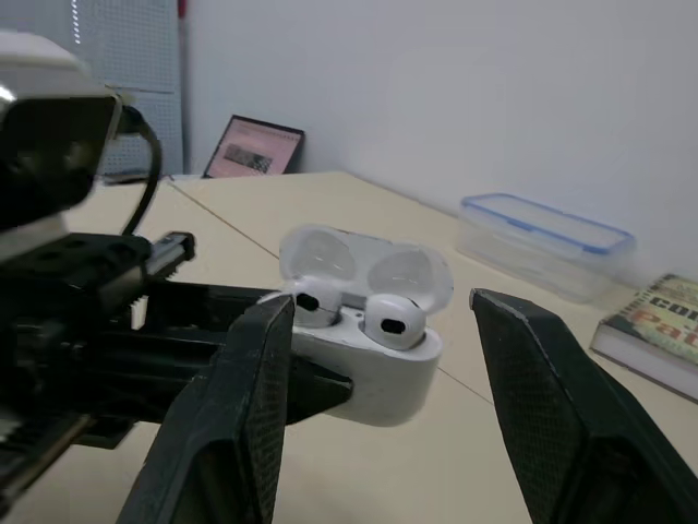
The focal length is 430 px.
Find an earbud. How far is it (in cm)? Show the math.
Pixel: (394, 321)
Endpoints: (364, 317), (426, 327)
Size in pixels = sqrt((426 - 364)^2 + (327 - 317)^2) = 63 px
True size ≈ 1.7 cm
Distance = focal length * true size / size in pixels = 430 * 1.7 / 63 = 11.6 cm
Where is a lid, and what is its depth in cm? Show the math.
Pixel: (364, 264)
Endpoints: (281, 255), (453, 289)
Size in pixels = sqrt((453 - 281)^2 + (289 - 255)^2) = 175 px
True size ≈ 5.1 cm
Distance = focal length * true size / size in pixels = 430 * 5.1 / 175 = 12.5 cm
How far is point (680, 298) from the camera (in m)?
0.473
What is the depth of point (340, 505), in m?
0.228
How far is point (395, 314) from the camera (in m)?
0.113
